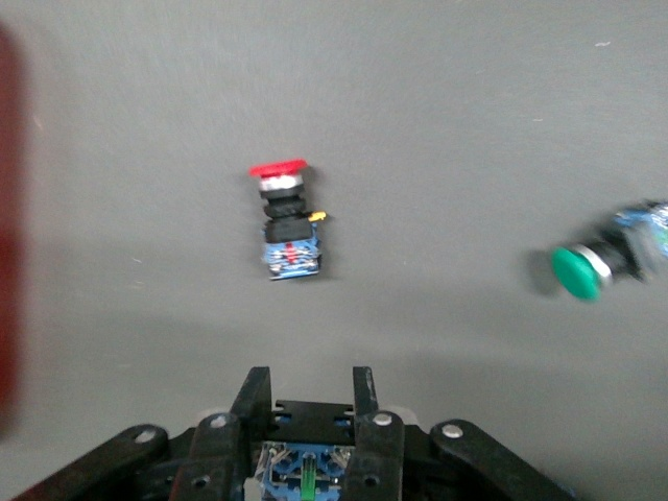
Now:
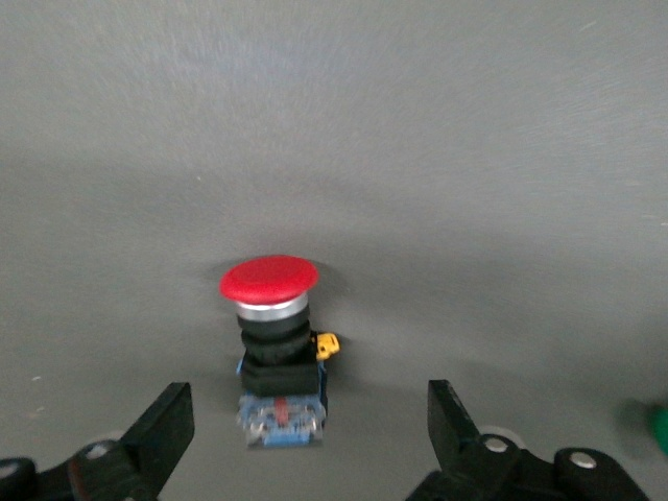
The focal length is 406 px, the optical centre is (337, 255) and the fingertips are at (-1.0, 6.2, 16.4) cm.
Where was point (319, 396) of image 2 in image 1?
[314, 242]
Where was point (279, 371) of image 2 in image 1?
[286, 223]
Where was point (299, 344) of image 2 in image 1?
[297, 207]
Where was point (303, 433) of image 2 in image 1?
[305, 268]
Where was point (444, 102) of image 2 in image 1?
[378, 56]
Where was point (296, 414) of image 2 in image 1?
[300, 255]
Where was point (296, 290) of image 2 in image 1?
[293, 170]
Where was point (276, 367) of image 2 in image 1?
[284, 221]
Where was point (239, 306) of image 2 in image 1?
[259, 183]
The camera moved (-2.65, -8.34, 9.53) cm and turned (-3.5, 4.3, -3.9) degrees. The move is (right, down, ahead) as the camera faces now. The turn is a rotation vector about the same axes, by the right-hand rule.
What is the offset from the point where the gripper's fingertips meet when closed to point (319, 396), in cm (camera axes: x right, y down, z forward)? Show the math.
In image 1: (314, 242)
Lens distortion: small
Without the rotation = (314, 242) rotated by (3.5, -4.3, 3.9) degrees = (285, 214)
Parallax in y = 214 - 396 = -182 px
Pixels from centre = 214 - 255 = -41 px
Depth = (focal length * move down - pixels from centre * move ahead) / parallax = (406 * (-8.34) - (-41) * 9.53) / (-182) = (-3386.04 - (-390.73)) / (-182) = -2995.31 / (-182) = 16.5 cm
Right of the camera = (x - centre x) * depth / focal length = (319 - 337) * 16.5 / 406 = -0.7 cm
Down from the camera = (y - centre y) * depth / focal length = (396 - 255) * 16.5 / 406 = 5.7 cm
Offset = (right, down, depth) - fingertips = (-0.7, 5.7, 16.5) - (-1.0, 6.2, 16.4) = (0.3, -0.5, 0.1) cm
Between the fingers? yes
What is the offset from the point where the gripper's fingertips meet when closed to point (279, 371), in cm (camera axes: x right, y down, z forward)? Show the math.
In image 1: (286, 223)
Lens distortion: small
Without the rotation = (286, 223) rotated by (3.5, -4.3, 3.9) degrees = (257, 193)
Parallax in y = 193 - 371 = -178 px
Pixels from centre = 193 - 255 = -62 px
Depth = (focal length * move down - pixels from centre * move ahead) / parallax = (406 * (-8.34) - (-62) * 9.53) / (-178) = (-3386.04 - (-590.86)) / (-178) = -2795.18 / (-178) = 15.7 cm
Right of the camera = (x - centre x) * depth / focal length = (279 - 337) * 15.7 / 406 = -2.2 cm
Down from the camera = (y - centre y) * depth / focal length = (371 - 255) * 15.7 / 406 = 4.5 cm
Offset = (right, down, depth) - fingertips = (-2.2, 4.5, 15.7) - (-1.0, 6.2, 16.4) = (-1.2, -1.7, -0.7) cm
Between the fingers? maybe
